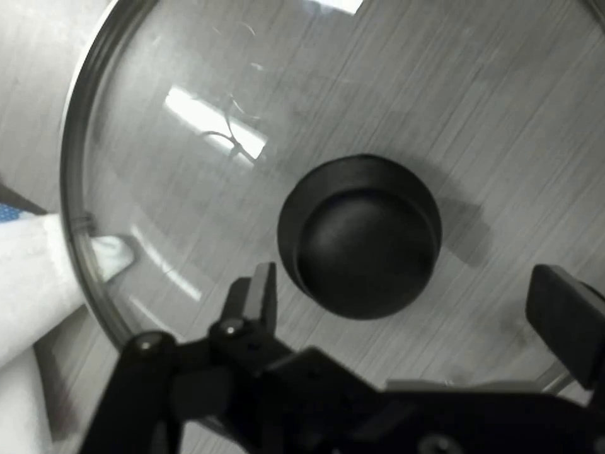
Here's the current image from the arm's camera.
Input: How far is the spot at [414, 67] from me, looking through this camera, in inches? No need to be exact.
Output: 7
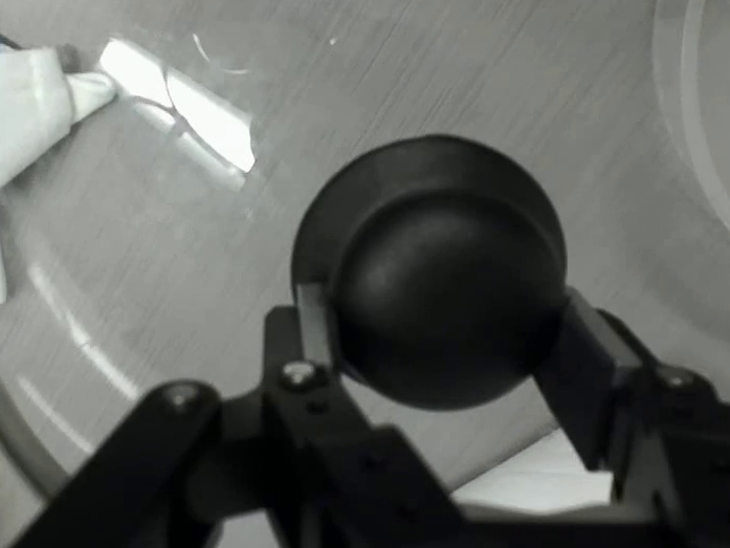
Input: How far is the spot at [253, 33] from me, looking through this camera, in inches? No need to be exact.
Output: 13
